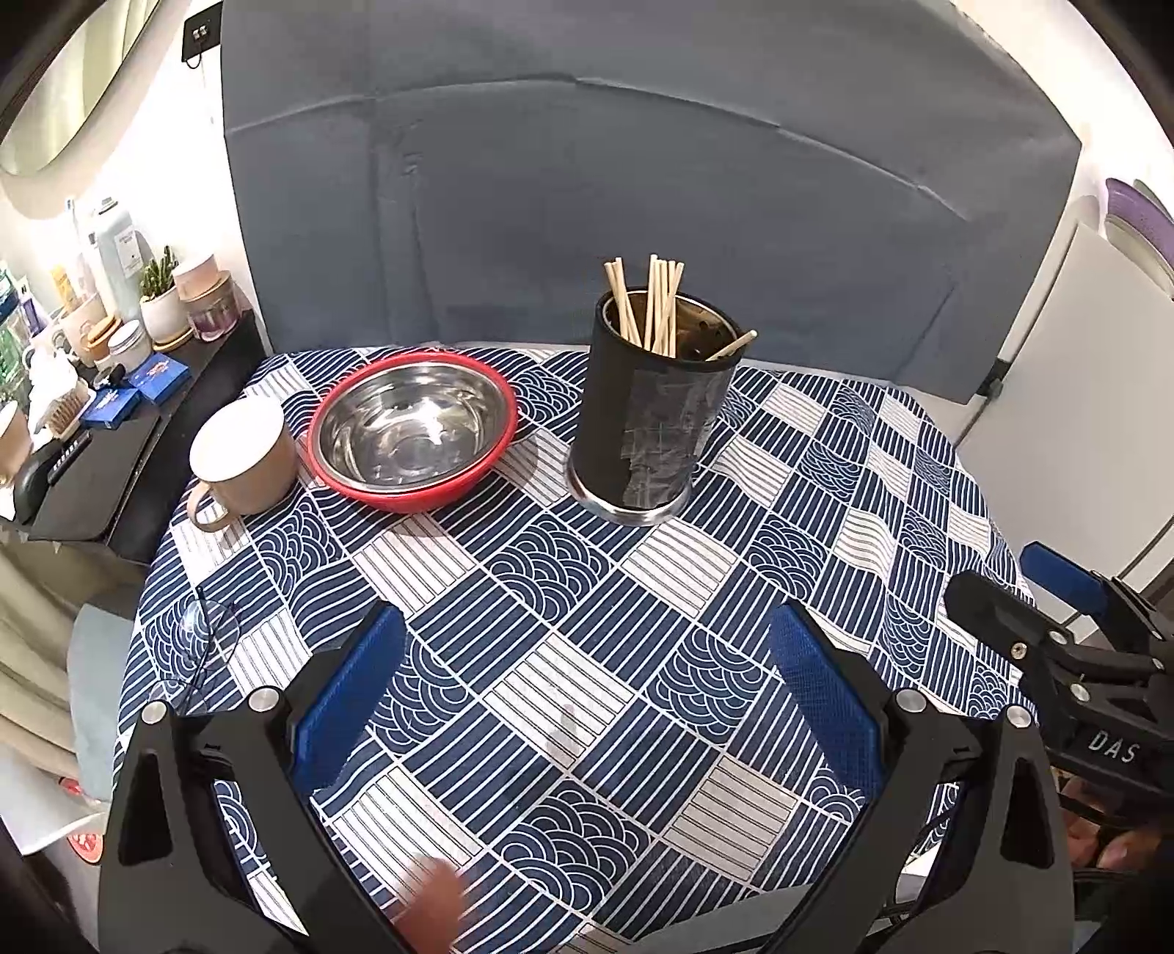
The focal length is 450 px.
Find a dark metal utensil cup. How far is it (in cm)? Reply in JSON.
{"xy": [650, 409], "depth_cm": 28.9}
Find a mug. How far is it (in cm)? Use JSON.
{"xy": [242, 459], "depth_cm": 28.5}
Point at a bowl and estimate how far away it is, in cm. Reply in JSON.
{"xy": [405, 435], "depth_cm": 38.5}
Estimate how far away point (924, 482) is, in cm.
47.1
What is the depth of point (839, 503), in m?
0.425
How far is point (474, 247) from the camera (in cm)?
41.8
